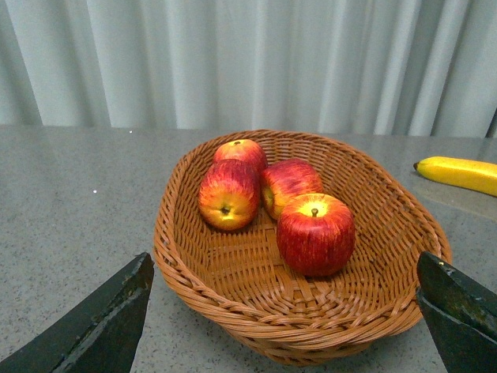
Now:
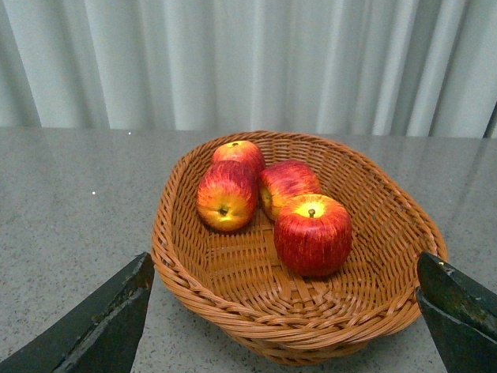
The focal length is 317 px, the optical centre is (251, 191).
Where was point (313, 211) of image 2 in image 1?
[316, 210]
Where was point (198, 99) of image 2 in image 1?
[200, 98]
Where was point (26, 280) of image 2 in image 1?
[27, 279]
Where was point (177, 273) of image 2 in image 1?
[179, 272]
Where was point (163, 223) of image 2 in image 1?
[165, 221]
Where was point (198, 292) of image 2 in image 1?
[201, 292]
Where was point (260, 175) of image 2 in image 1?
[262, 174]
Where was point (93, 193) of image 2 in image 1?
[94, 191]
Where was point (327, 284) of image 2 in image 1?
[330, 284]
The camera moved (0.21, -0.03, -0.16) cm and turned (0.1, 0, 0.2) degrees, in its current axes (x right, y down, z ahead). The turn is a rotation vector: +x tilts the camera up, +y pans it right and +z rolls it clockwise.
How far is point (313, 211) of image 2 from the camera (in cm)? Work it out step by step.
Same point in image 1: (316, 210)
Lens distortion: small
Without the rotation = (316, 210) rotated by (-0.1, 0, -0.2) degrees = (316, 210)
Parallax in x = 316 - 313 = 3 px, too small to triangulate
Estimated depth ≈ 26.4 cm
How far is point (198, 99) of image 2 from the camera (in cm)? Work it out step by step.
Same point in image 1: (200, 98)
Lens distortion: small
Without the rotation = (200, 98) rotated by (-0.1, 0, -0.2) degrees = (200, 99)
Parallax in x = 200 - 198 = 2 px, too small to triangulate
Estimated depth ≈ 64.9 cm
